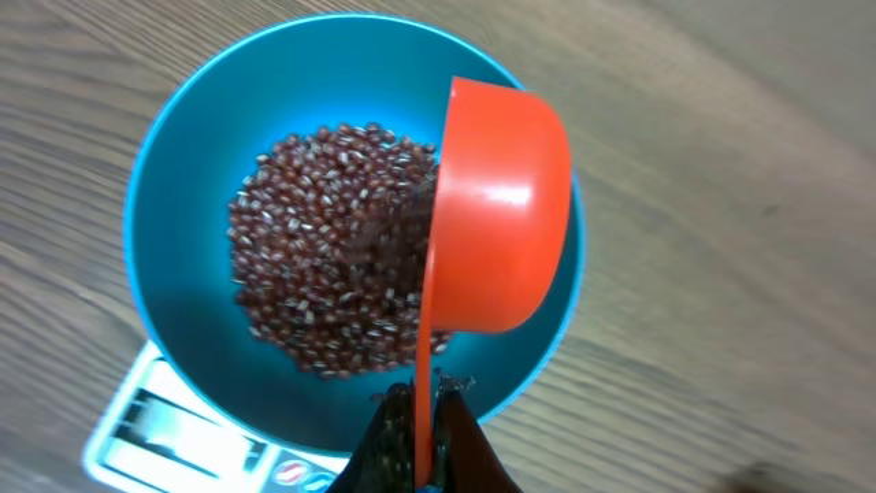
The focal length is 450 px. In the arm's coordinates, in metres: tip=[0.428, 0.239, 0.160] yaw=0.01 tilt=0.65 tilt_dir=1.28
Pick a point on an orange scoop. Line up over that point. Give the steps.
Orange scoop: pixel (500, 212)
Where the gripper would land: (381, 366)
Gap right in the image ≈ 0.012 m
Gap up in the image ≈ 0.041 m
Image right, in the arm's axes = (cos(yaw), sin(yaw)) = (cos(0.01), sin(0.01)) = (1.000, 0.010)
Image up, in the arm's axes = (-sin(yaw), cos(yaw)) = (-0.010, 1.000)
Move = gap right × image right + gap up × image up = 0.012 × (1.000, 0.010) + 0.041 × (-0.010, 1.000) = (0.012, 0.041) m
New position = tip + move = (0.428, 0.239) + (0.012, 0.041) = (0.440, 0.280) m
Distance to move = √(0.012² + 0.041²) = 0.043 m
Lined up already (within 0.02 m)? 0.043 ≥ 0.02, so no
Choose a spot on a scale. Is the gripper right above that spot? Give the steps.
Scale: pixel (166, 445)
Where the gripper would land: (381, 366)
Gap right in the image ≈ -0.098 m
Gap up in the image ≈ -0.039 m
Image right, in the arm's axes = (cos(yaw), sin(yaw)) = (cos(0.01), sin(0.01)) = (1.000, 0.010)
Image up, in the arm's axes = (-sin(yaw), cos(yaw)) = (-0.010, 1.000)
Move = gap right × image right + gap up × image up = -0.098 × (1.000, 0.010) + (-0.039) × (-0.010, 1.000) = (-0.098, -0.040) m
New position = tip + move = (0.428, 0.239) + (-0.098, -0.040) = (0.330, 0.199) m
Distance to move = √((-0.098)² + (-0.040)²) = 0.106 m
Lined up (within 0.02 m)? 0.106 ≥ 0.02, so no
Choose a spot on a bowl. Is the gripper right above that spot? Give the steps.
Bowl: pixel (342, 67)
Where the gripper would land: (381, 366)
Gap right in the image ≈ -0.024 m
Gap up in the image ≈ 0.128 m
Image right, in the arm's axes = (cos(yaw), sin(yaw)) = (cos(0.01), sin(0.01)) = (1.000, 0.010)
Image up, in the arm's axes = (-sin(yaw), cos(yaw)) = (-0.010, 1.000)
Move = gap right × image right + gap up × image up = -0.024 × (1.000, 0.010) + 0.128 × (-0.010, 1.000) = (-0.025, 0.128) m
New position = tip + move = (0.428, 0.239) + (-0.025, 0.128) = (0.403, 0.367) m
Distance to move = √((-0.025)² + 0.128²) = 0.130 m
Lined up (within 0.02 m)? 0.130 ≥ 0.02, so no
